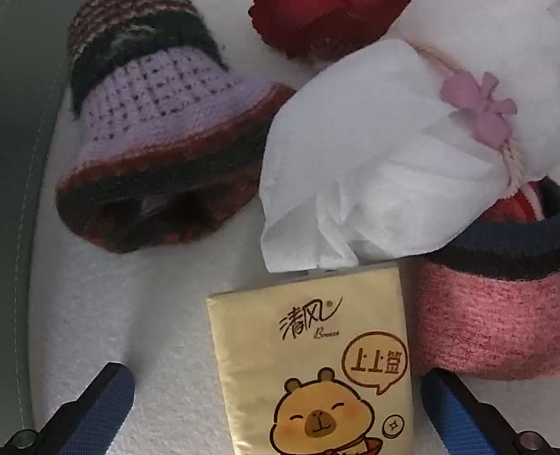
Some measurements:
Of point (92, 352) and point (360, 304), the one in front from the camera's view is point (360, 304).
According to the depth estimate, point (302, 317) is three inches from the camera.
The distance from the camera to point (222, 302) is three inches.
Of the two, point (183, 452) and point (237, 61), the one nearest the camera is point (183, 452).
